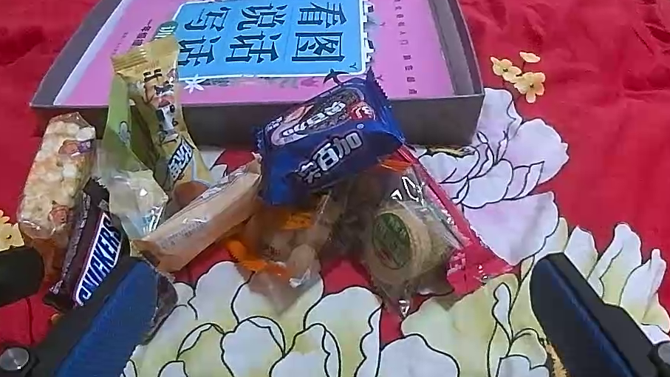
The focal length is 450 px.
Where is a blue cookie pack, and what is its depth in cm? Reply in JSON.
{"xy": [326, 140], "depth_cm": 19.9}
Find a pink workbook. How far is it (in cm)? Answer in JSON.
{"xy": [278, 40], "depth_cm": 34.5}
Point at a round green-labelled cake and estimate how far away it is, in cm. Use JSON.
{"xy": [401, 238], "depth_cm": 19.3}
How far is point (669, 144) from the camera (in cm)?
26.1
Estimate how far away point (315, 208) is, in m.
0.207
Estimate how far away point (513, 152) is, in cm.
25.8
